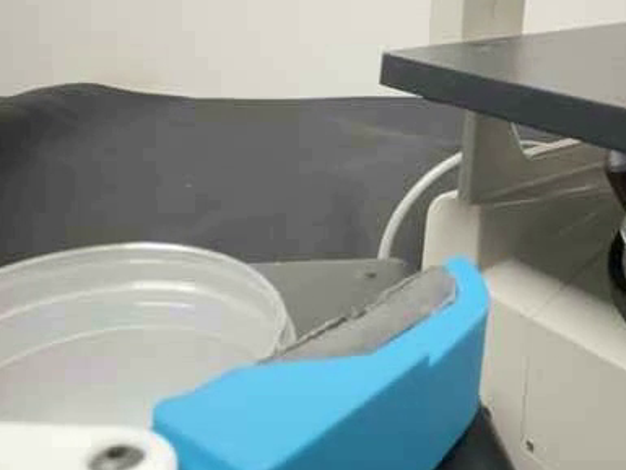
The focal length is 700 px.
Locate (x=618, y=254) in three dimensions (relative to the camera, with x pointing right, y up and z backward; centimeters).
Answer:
(11.4, -0.7, -25.7)

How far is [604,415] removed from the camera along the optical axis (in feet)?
0.808

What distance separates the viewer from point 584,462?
0.261 meters

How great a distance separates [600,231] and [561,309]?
57mm

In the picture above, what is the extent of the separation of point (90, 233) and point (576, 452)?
1.296 ft

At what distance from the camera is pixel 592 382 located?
247 mm

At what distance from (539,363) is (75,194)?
1.474ft

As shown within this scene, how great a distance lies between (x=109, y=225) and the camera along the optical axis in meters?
0.555

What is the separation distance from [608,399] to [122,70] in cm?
88.7

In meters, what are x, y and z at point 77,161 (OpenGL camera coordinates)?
(-0.214, 0.068, -0.670)

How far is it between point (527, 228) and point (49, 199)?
1.411 feet

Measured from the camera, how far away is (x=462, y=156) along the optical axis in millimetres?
283

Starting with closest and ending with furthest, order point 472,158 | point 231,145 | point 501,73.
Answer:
point 501,73
point 472,158
point 231,145

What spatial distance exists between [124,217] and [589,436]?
0.406 metres

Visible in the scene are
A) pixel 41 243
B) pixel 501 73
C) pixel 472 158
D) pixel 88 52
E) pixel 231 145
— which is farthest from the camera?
pixel 88 52

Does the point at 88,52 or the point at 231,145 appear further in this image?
the point at 88,52

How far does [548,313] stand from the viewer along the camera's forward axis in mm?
260

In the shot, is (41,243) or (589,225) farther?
(41,243)

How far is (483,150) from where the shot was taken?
0.276 metres

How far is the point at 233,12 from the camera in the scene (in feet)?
3.021

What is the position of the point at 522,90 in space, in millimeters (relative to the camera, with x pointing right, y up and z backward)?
(60, 41, -196)

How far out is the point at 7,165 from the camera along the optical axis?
2.173 ft

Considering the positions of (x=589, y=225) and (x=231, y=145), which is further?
(x=231, y=145)
